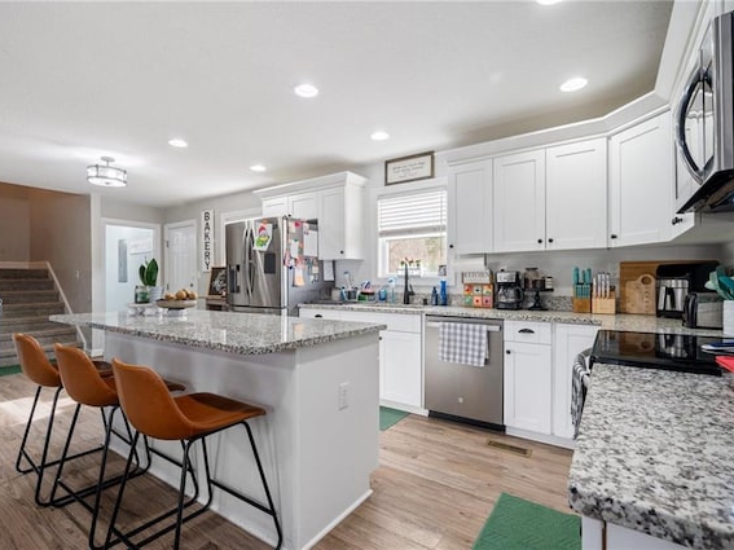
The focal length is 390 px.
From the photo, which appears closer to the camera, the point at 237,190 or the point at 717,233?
the point at 717,233

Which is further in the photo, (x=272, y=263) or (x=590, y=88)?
(x=272, y=263)

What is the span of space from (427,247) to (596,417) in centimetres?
329

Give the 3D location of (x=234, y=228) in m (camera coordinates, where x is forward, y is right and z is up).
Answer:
(4.64, -1.61, 0.57)

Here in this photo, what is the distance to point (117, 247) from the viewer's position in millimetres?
7341

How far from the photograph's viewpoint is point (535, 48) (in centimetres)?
228

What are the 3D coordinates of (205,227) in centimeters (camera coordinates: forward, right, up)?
(622, -266, 78)

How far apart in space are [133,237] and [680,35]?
819 cm

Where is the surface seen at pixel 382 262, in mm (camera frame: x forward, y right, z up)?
(4340, 168, 145)

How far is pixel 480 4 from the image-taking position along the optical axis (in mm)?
1917

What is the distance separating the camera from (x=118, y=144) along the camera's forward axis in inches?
145

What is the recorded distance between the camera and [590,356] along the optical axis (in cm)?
149

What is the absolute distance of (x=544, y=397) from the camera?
2.79 m

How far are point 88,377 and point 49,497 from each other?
2.90 ft

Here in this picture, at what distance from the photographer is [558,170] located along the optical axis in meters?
3.02

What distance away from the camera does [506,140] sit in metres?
3.16

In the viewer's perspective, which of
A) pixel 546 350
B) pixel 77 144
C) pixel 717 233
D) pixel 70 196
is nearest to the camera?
pixel 717 233

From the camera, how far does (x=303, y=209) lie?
4.55m

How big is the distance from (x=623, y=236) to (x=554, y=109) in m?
1.16

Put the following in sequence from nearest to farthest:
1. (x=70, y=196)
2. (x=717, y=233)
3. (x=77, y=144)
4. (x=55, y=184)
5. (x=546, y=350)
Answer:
(x=717, y=233), (x=546, y=350), (x=77, y=144), (x=55, y=184), (x=70, y=196)

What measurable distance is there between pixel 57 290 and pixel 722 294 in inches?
342

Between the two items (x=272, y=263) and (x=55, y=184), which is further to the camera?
(x=55, y=184)

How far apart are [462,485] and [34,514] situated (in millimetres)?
2268
